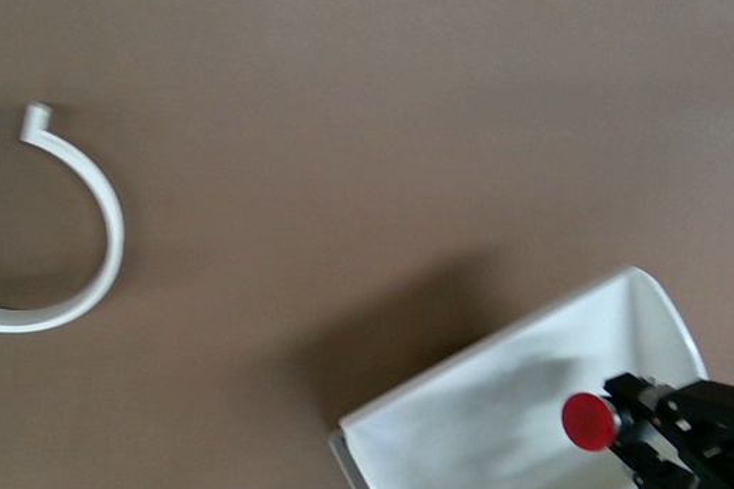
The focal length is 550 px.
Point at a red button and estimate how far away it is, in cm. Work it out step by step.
Position in the image: (590, 418)
Opposite edges: (562, 413), (616, 431)
Size in the image = sqrt((616 - 562)^2 + (431 - 413)^2) = 57 px
Physical size: about 4.3 cm
Depth = focal length * physical size / size in the image = 550 * 4.3 / 57 = 41.5 cm
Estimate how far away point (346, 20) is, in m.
0.420
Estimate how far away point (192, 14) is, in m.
0.391
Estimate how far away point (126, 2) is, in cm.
37.7
